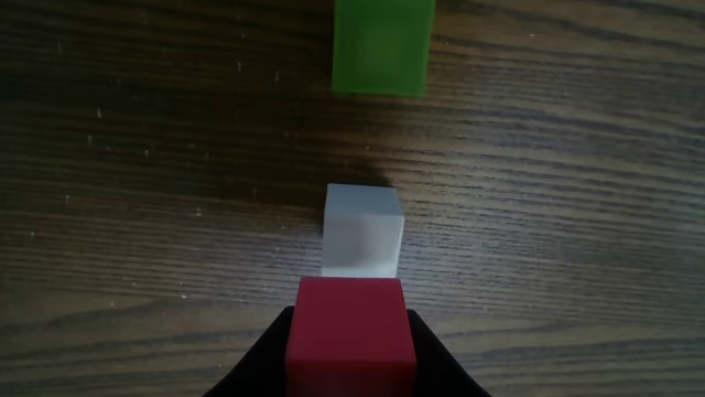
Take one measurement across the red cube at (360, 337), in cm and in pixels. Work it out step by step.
Actual span: about 2.5 cm
Edge pixels: (289, 337), (411, 337)
Span in the image = 411 - 289 = 122 px
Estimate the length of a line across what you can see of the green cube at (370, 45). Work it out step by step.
Actual span: about 2.4 cm
Edge pixels: (333, 43), (427, 48)
Span in the image = sqrt((427 - 333)^2 + (48 - 43)^2) = 94 px
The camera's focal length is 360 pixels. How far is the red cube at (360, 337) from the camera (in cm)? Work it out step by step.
Depth = focal length * actual span / span in the image = 360 * 2.5 / 122 = 7.4 cm
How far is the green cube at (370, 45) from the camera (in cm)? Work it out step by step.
Depth = focal length * actual span / span in the image = 360 * 2.4 / 94 = 9.2 cm
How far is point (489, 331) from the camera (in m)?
0.163
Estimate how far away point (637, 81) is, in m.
0.123
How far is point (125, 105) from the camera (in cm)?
12.5
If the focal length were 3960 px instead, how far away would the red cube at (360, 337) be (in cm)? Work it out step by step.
Depth = focal length * actual span / span in the image = 3960 * 2.5 / 122 = 81.1 cm
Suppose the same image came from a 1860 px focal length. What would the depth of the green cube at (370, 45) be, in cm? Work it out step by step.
Depth = focal length * actual span / span in the image = 1860 * 2.4 / 94 = 47.5 cm
